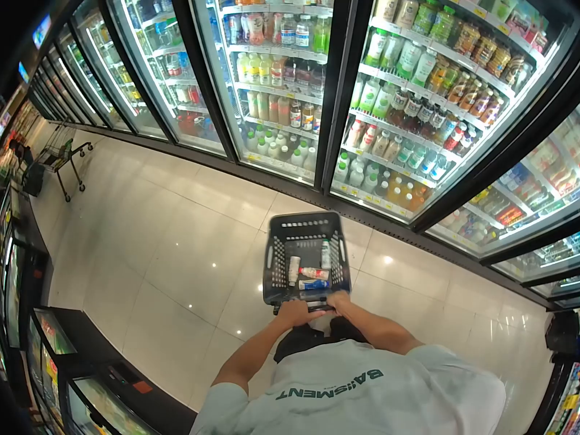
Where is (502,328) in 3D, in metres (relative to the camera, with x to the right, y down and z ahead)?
(2.399, 1.225, 1.401)

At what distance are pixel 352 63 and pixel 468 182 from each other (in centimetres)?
74.2

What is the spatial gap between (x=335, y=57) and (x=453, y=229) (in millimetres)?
1440

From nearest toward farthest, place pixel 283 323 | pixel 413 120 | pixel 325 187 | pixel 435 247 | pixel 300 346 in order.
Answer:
1. pixel 283 323
2. pixel 300 346
3. pixel 413 120
4. pixel 325 187
5. pixel 435 247

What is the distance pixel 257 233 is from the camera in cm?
180.0

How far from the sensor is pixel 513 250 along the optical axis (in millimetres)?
1083

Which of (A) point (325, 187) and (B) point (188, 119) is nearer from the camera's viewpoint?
(A) point (325, 187)

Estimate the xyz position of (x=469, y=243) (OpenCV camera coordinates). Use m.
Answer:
(1.376, 0.176, 1.292)

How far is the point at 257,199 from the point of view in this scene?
196.0cm

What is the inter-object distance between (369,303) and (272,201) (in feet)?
3.919

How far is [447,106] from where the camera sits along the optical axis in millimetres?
690

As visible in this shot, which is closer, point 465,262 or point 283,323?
point 283,323

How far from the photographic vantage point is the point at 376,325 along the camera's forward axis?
487mm

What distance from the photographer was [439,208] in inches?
42.85

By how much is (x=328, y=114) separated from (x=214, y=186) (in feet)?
4.853

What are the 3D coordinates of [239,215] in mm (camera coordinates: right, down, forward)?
(-426, -17, 1864)

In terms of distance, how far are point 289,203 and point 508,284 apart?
92.19 inches

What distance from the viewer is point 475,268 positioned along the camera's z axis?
1.443m

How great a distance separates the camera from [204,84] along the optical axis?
0.939m

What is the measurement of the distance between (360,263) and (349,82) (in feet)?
4.528

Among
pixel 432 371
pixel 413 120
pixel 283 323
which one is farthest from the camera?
pixel 413 120

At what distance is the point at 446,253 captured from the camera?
155.9 cm
